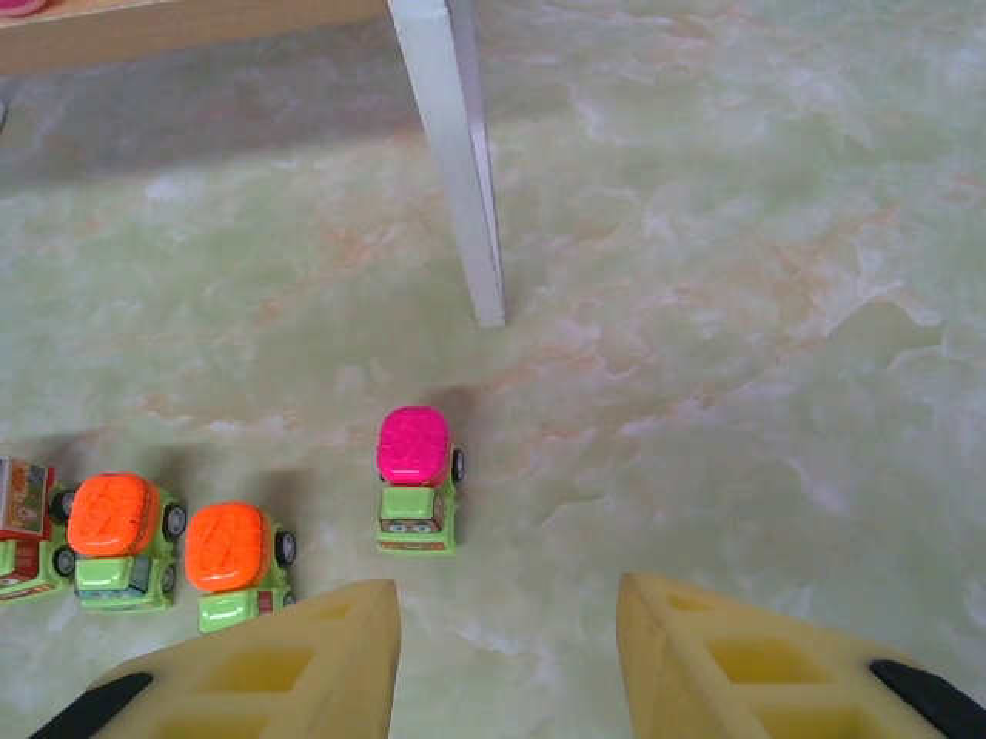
(1) In the camera's view, would moving the gripper a little to the right bring it sideways nearer to the orange-topped car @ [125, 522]?
Solution: No
(2) From the wrist camera's view, if the gripper slides left, is it moving away from or toward the orange-topped car?
Solution: Toward
